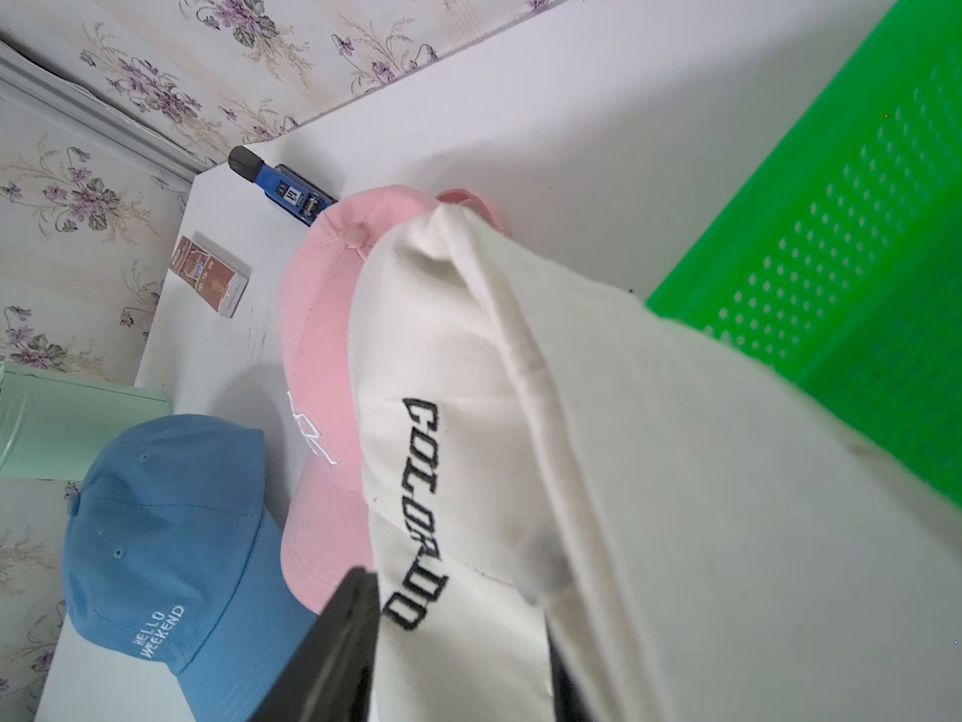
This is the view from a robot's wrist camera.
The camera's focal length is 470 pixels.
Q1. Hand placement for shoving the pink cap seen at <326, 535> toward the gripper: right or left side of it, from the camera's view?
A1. left

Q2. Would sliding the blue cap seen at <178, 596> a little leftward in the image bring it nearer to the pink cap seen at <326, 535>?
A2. no

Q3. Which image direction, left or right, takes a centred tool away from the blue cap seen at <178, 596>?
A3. right

